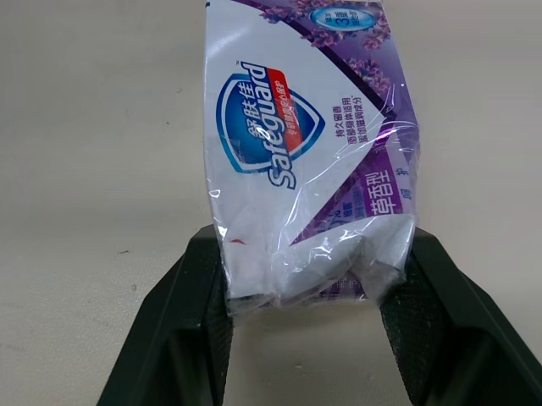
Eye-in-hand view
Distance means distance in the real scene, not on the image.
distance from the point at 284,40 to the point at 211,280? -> Roughly 7.4 cm
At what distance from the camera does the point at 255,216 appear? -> Roughly 7.5 cm
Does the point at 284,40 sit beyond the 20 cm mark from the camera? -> No
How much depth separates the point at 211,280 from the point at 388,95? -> Roughly 2.1 cm
